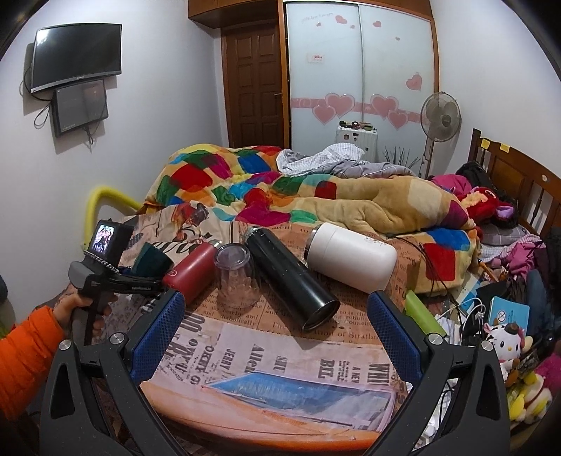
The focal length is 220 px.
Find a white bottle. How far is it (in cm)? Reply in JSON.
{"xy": [353, 259], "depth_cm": 29.4}
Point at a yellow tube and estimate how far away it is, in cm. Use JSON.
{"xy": [100, 192], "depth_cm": 104.0}
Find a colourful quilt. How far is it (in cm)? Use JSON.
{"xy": [240, 184], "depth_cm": 92.8}
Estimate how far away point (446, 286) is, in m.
0.44
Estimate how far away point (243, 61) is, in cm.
209.1
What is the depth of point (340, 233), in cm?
32.2
